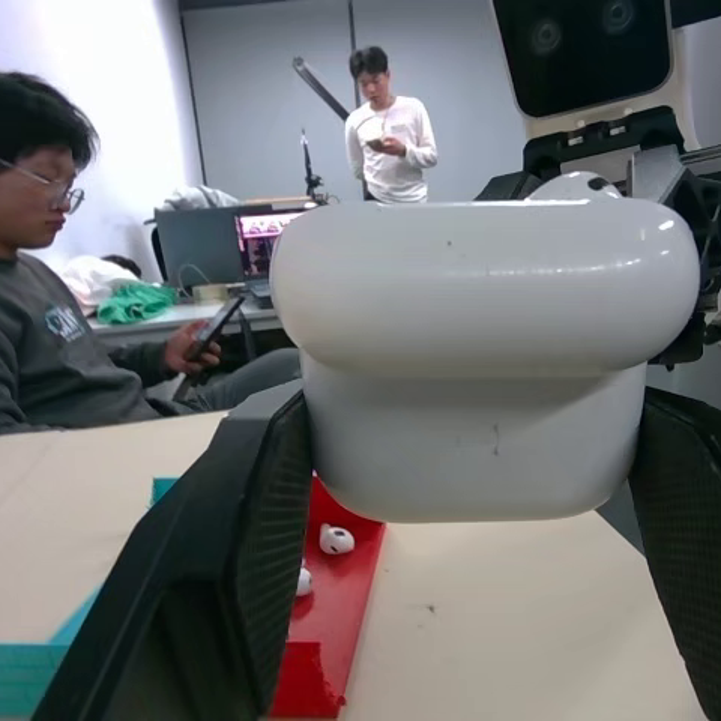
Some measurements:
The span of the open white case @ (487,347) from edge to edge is 4.9 cm.
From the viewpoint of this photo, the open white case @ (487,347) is 7.4 cm away.
